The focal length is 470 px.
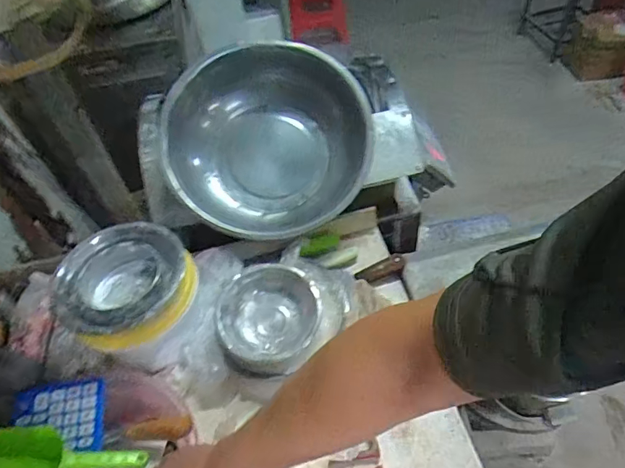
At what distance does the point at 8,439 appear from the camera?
58.7 cm

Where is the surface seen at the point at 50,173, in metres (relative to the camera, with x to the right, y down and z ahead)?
(-0.701, -0.163, 1.303)

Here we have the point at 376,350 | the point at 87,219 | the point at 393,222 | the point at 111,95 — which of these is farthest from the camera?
the point at 87,219

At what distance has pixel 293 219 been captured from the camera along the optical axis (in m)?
0.956

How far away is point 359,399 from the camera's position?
0.391 m

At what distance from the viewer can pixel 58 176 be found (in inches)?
51.80

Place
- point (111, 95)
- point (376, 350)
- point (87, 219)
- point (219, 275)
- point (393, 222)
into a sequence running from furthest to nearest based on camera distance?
point (87, 219) → point (111, 95) → point (393, 222) → point (219, 275) → point (376, 350)

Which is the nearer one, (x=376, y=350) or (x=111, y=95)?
(x=376, y=350)

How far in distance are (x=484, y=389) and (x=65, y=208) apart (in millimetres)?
1357

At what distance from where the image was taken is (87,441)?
618mm

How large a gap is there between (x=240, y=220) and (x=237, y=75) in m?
0.284

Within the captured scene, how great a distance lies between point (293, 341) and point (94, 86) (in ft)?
3.010

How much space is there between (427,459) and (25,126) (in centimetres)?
117.7

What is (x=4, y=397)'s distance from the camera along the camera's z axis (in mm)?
653

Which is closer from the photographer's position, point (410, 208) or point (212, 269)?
point (212, 269)

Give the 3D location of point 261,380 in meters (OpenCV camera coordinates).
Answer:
(-0.077, 0.223, 0.723)

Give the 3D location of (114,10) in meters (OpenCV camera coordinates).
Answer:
(-0.478, -0.542, 1.168)

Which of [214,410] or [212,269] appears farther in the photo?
[212,269]

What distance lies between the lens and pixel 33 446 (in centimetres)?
59.4

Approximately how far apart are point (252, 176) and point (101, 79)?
58.8cm

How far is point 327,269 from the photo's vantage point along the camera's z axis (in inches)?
33.22

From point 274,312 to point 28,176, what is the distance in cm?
89.0

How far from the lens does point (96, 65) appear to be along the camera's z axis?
1223 mm
